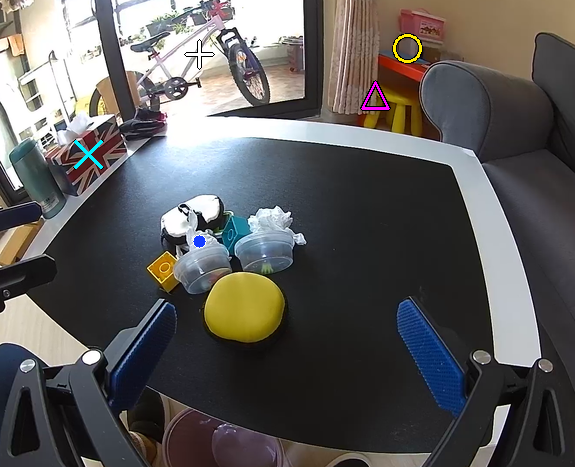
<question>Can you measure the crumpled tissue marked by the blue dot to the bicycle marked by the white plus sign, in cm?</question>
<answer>161.8 centimetres.</answer>
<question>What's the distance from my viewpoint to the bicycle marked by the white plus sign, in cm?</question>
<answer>133.1 centimetres.</answer>
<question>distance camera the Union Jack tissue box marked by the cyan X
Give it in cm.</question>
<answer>40.3 centimetres.</answer>
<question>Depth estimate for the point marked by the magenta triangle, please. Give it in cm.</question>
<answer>120.3 centimetres.</answer>
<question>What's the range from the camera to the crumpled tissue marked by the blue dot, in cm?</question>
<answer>26.4 centimetres.</answer>
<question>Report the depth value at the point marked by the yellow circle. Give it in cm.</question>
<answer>109.7 centimetres.</answer>
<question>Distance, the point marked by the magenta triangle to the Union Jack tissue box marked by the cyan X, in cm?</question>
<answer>130.0 centimetres.</answer>
